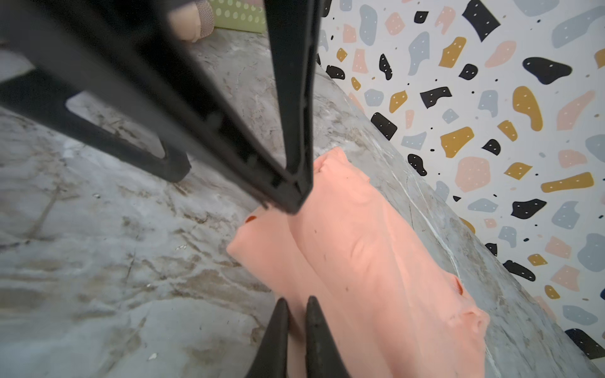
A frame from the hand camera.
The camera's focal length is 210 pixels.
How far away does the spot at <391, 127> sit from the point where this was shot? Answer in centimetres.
43.0 cm
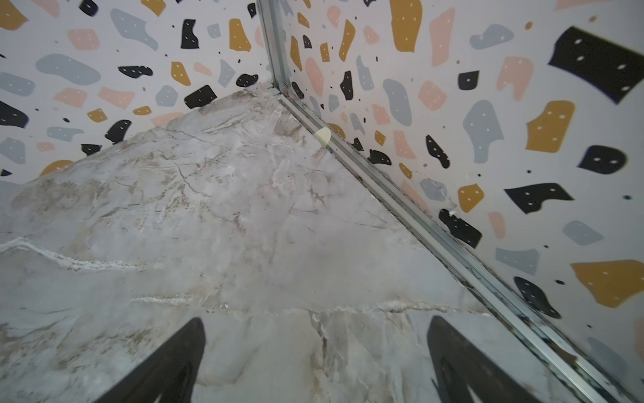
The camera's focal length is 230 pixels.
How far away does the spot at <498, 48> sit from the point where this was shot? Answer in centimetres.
18.4 cm
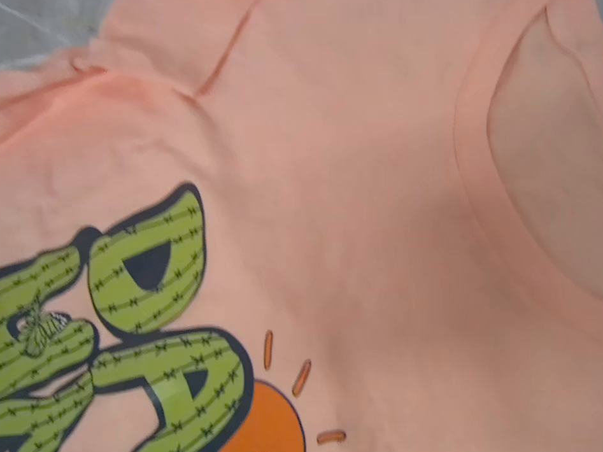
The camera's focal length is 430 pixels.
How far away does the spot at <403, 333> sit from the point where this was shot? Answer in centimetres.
18.5 cm
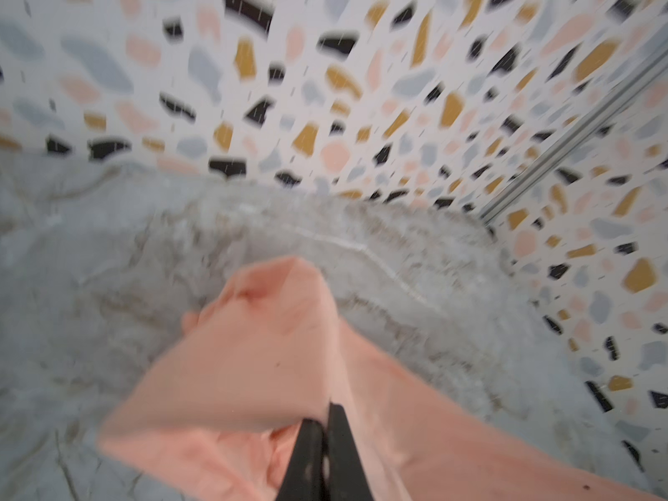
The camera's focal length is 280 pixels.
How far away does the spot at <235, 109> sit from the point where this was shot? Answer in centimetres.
37.8 cm
